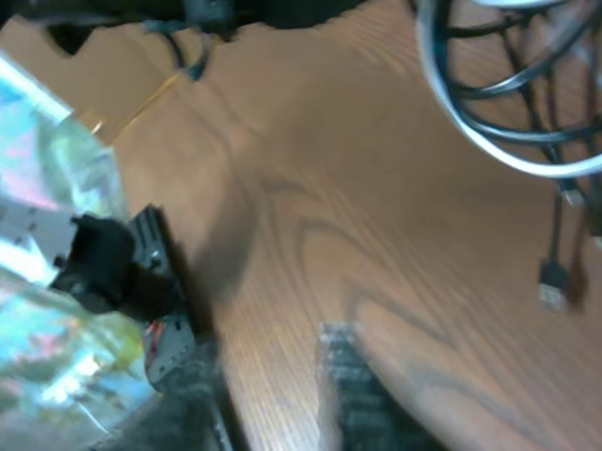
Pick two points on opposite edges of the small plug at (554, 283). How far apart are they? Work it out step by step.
Physical span ≈ 3.9 cm
Opposite edges: (554, 259), (554, 310)
Span in pixels = 310 - 259 = 51 px
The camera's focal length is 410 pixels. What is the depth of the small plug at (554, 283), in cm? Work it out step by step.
Distance from the camera = focal length · physical span / span in pixels = 410 · 3.9 / 51 = 31.4 cm
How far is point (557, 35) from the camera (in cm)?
40.6
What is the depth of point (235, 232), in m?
0.53
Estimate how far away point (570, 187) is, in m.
0.33
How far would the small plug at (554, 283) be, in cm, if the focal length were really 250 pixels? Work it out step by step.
Distance from the camera = focal length · physical span / span in pixels = 250 · 3.9 / 51 = 19.1 cm
